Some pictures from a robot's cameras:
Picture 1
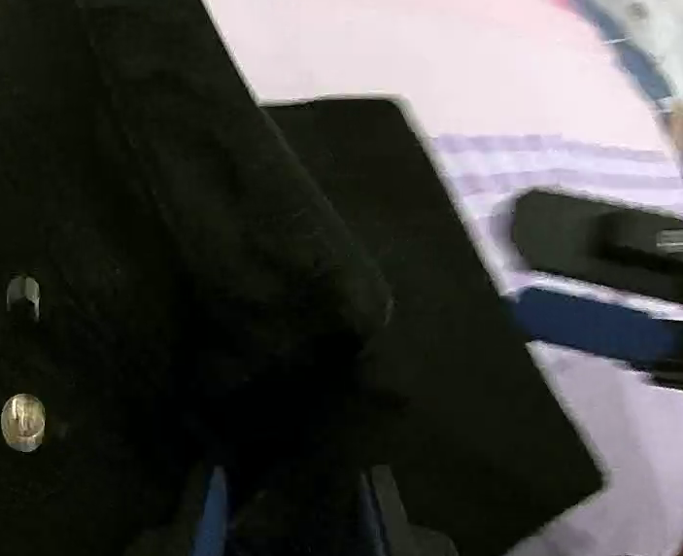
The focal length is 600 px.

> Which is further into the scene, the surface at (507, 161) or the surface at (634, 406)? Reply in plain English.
That would be the surface at (507, 161).
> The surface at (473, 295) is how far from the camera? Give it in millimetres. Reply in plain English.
The camera is 233 mm from the surface at (473, 295).
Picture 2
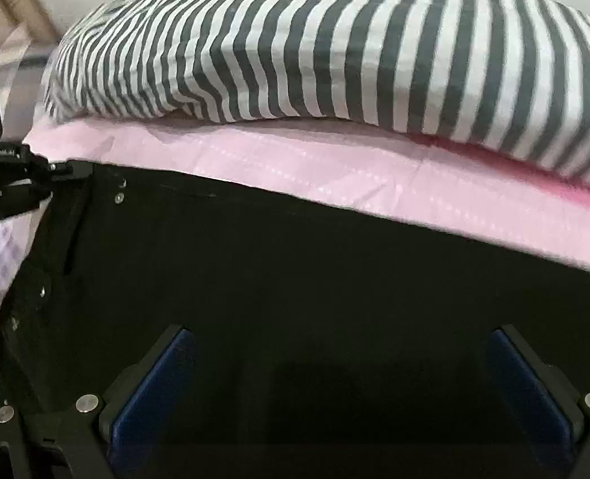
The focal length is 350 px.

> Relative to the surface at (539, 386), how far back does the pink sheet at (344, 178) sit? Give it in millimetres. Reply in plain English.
Roughly 136 mm farther from the camera.
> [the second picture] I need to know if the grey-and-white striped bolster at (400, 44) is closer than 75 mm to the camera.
no
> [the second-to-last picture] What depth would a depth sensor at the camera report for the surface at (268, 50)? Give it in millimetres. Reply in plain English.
It's roughly 294 mm from the lens.
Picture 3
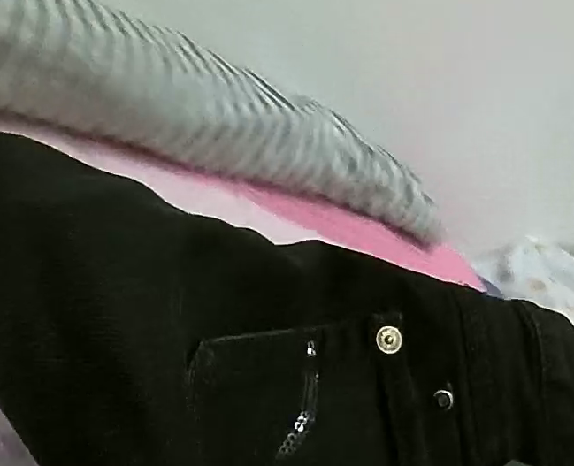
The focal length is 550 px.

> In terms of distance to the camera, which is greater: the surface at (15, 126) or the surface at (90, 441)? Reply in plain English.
The surface at (15, 126) sits farther back.
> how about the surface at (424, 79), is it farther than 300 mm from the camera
yes
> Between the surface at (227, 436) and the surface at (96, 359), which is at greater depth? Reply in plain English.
Probably the surface at (227, 436).
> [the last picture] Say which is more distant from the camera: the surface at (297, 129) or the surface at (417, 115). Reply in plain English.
The surface at (417, 115) is the farther one.
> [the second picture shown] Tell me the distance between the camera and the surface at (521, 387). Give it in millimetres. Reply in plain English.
It's 74 mm away.
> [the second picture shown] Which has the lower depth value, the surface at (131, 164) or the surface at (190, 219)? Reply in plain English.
The surface at (190, 219), I think.
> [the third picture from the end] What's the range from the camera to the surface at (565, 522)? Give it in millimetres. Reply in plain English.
It's about 215 mm away.
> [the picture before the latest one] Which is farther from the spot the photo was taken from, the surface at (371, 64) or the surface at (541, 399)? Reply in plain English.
the surface at (371, 64)
